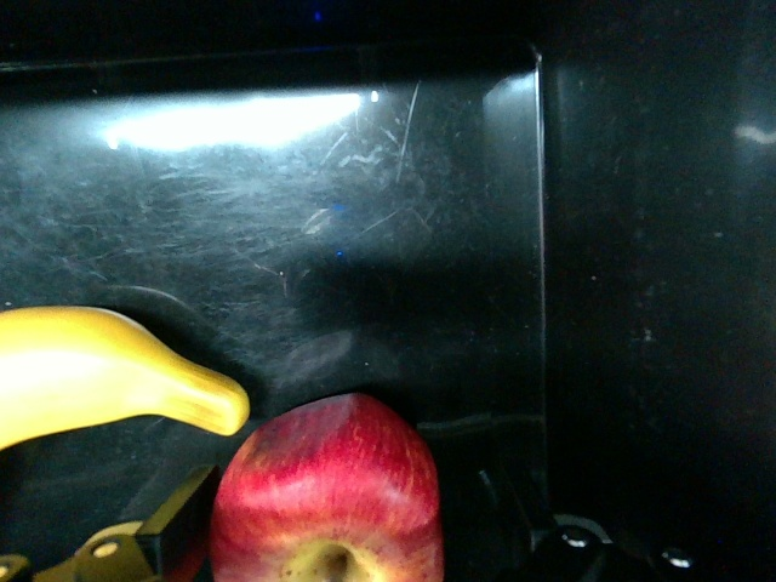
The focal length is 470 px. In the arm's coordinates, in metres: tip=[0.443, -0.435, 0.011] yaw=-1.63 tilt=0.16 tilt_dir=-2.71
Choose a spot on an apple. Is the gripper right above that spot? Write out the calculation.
Apple: pixel (327, 497)
Where the gripper would land: (362, 473)
Error right in the picture ≈ -0.009 m
Error up in the picture ≈ 0.021 m, ignoring height (the point only appears below the landing spot because of the viewpoint)
Picture right, in the arm's axes = (cos(yaw), sin(yaw)) = (cos(-1.63), sin(-1.63)) = (-0.059, -0.998)
Picture up, in the arm's axes = (-sin(yaw), cos(yaw)) = (0.998, -0.059)
Move = error right × picture right + error up × picture up = -0.009 × (-0.059, -0.998) + 0.021 × (0.998, -0.059) = (0.021, 0.008) m
Target = tip + move = (0.443, -0.435) + (0.021, 0.008) = (0.464, -0.427) m
Distance to move = √(0.021² + 0.008²) = 0.022 m
Lined up (within 0.02 m)? 0.022 ≥ 0.02, so no
